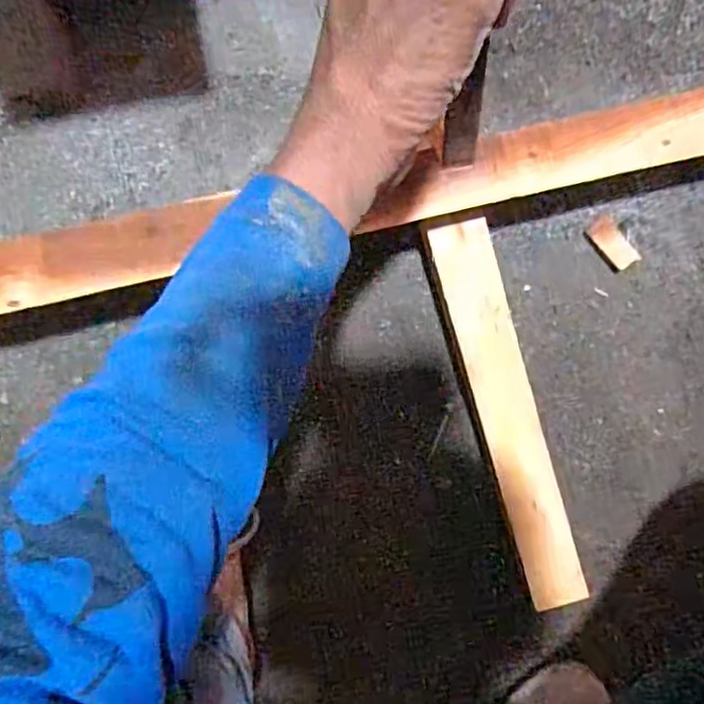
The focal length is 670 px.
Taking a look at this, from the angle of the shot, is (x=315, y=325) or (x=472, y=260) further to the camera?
(x=472, y=260)

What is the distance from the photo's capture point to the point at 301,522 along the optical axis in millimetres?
534

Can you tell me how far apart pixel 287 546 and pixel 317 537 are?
25 millimetres

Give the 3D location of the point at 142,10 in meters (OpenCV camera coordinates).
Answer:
(-0.159, -0.260, 0.506)

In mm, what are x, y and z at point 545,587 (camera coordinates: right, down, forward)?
(149, 181, 512)

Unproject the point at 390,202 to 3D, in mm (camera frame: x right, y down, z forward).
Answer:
(25, -99, 440)

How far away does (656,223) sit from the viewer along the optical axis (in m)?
0.530

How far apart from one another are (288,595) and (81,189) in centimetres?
36.4

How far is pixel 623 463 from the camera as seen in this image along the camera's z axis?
54.7 centimetres

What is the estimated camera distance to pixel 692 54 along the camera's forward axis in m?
0.509

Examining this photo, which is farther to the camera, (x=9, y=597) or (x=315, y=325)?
(x=315, y=325)

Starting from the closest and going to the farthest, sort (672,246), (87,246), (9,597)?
(9,597)
(87,246)
(672,246)

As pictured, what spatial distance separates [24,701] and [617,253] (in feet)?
1.612

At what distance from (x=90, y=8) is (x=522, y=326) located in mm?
416

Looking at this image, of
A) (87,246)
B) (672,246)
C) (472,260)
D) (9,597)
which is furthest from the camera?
(672,246)

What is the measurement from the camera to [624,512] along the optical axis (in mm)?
545

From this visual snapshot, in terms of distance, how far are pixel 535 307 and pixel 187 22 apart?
35.3 centimetres

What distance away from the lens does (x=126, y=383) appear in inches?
8.26

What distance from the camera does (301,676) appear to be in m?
0.495

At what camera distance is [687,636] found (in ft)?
1.634

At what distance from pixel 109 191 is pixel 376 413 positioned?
0.283 meters

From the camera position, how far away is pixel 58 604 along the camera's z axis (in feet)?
0.614

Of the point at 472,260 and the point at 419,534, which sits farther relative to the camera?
the point at 419,534
